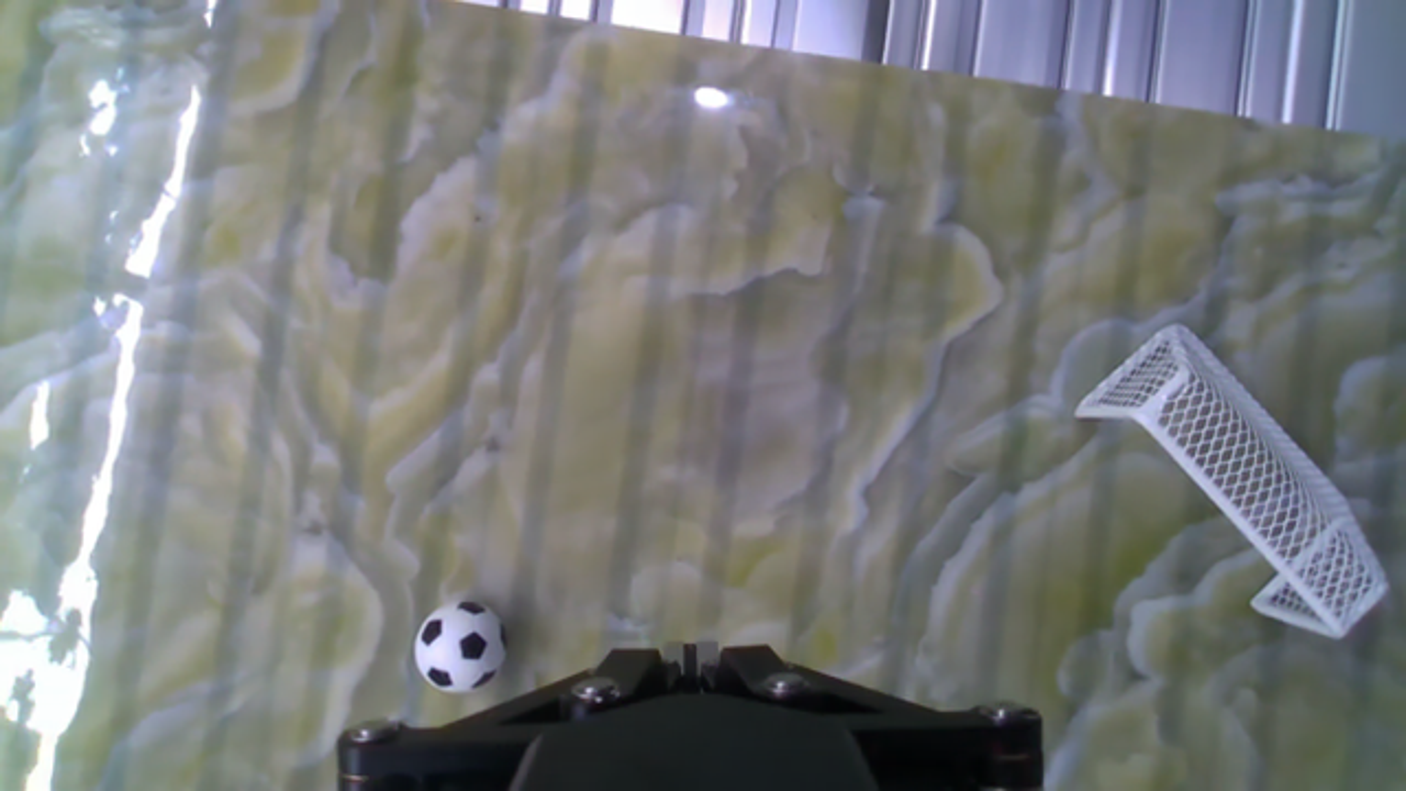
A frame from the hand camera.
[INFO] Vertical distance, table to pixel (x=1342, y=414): 0.0 cm
